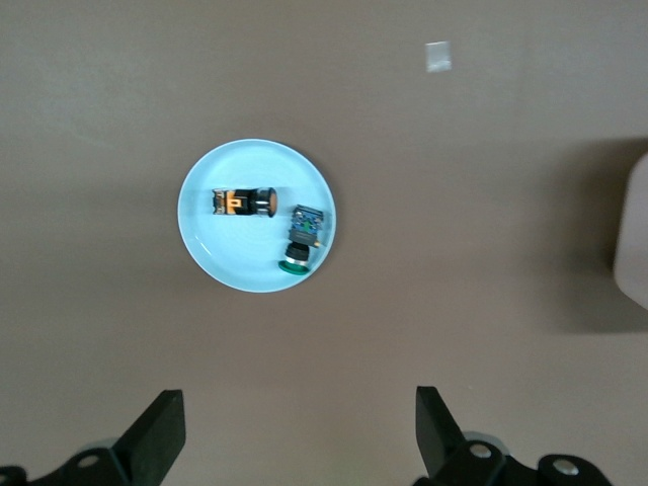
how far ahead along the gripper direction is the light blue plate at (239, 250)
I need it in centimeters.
33.1 centimeters
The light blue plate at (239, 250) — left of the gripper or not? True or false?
true
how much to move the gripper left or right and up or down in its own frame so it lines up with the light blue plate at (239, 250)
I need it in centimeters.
10.0 centimeters to the left, 2.9 centimeters up
